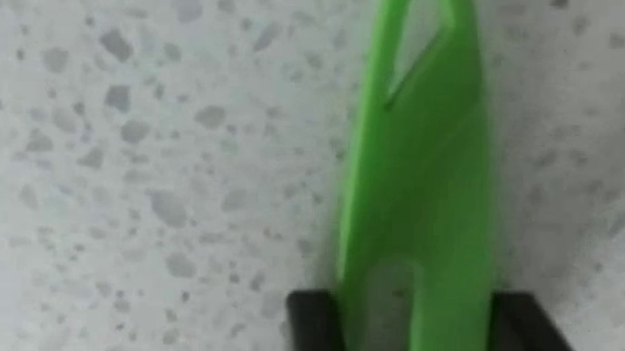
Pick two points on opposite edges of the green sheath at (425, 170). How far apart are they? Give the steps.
Real size ~ 2.4 cm
Edges: (347, 165), (495, 176)
Apparent size = sqrt((495 - 347)**2 + (176 - 165)**2) = 148 px
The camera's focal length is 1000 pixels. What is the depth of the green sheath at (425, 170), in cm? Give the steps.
Depth = focal length * real size / apparent size = 1000 * 2.4 / 148 = 16.2 cm
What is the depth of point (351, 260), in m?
0.160
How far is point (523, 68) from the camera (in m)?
0.157
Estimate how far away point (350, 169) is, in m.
0.162
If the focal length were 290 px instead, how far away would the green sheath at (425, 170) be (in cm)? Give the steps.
Depth = focal length * real size / apparent size = 290 * 2.4 / 148 = 4.7 cm
